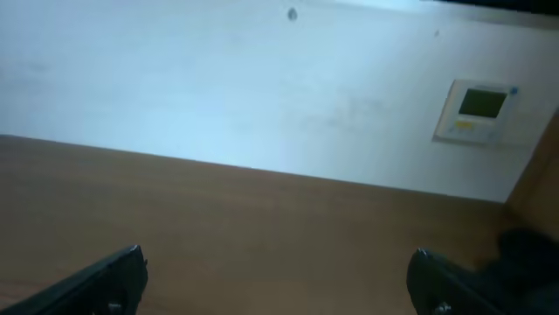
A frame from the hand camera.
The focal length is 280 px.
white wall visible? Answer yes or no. Yes.
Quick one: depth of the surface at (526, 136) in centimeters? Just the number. 59.3
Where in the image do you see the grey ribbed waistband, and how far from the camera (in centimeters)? Grey ribbed waistband not visible.
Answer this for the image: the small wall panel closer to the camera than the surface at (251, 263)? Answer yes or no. No.
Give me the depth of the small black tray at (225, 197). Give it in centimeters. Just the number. Not in view.
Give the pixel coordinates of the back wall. (262, 105)
